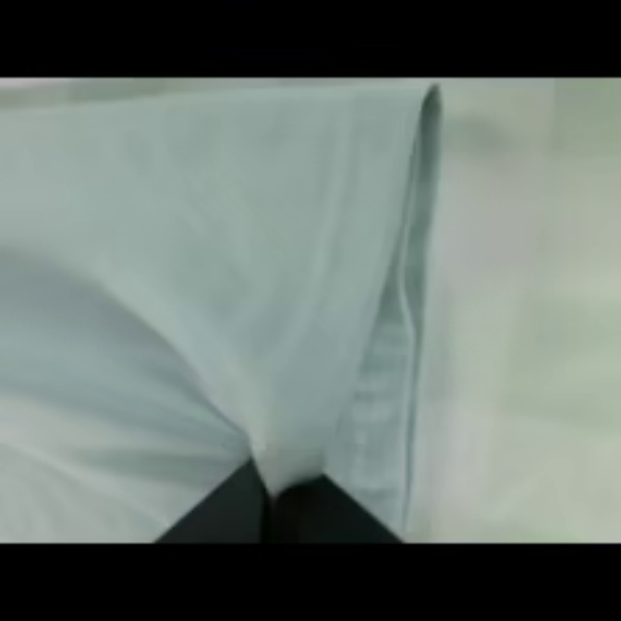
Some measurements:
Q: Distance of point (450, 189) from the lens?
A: approximately 19.1 cm
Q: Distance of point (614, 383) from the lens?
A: approximately 19.2 cm
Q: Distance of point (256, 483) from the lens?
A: approximately 16.5 cm
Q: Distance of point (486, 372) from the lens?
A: approximately 20.6 cm
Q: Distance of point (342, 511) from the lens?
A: approximately 14.6 cm
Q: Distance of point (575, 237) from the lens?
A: approximately 18.2 cm
